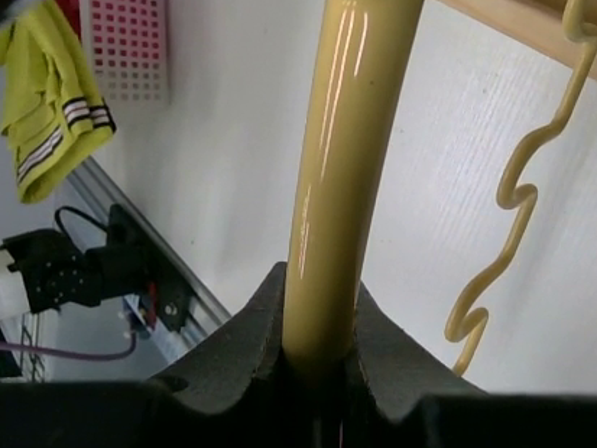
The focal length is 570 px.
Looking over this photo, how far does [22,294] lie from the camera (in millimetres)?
588

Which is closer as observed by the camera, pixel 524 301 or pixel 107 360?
pixel 524 301

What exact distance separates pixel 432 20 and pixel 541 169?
11.8 cm

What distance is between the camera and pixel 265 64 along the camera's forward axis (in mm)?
482

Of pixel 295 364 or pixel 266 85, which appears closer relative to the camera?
pixel 295 364

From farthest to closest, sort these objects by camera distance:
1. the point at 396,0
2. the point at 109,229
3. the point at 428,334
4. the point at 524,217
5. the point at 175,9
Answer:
the point at 109,229
the point at 175,9
the point at 428,334
the point at 524,217
the point at 396,0

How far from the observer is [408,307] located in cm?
39.7

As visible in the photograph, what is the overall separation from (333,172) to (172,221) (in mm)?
583

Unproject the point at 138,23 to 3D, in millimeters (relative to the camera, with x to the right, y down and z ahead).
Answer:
(-156, -195, 551)

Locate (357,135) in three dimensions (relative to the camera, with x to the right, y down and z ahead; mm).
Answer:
(8, -12, 77)

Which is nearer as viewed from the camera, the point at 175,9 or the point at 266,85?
the point at 266,85

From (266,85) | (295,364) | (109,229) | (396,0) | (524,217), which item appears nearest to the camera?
(396,0)

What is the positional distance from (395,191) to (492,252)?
0.082 meters

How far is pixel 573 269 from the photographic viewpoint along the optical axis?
0.303 meters

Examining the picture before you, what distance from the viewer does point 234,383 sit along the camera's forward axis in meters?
0.077

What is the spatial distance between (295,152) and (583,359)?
0.263m

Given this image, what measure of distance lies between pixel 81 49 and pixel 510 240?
389 mm

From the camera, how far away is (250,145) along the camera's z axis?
514 millimetres

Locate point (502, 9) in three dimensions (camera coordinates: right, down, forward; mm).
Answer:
(98, -103, 261)

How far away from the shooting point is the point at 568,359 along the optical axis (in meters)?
0.312

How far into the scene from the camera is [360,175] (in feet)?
0.263

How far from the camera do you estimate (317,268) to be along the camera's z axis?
8.6 cm

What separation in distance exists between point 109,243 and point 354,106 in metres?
0.724
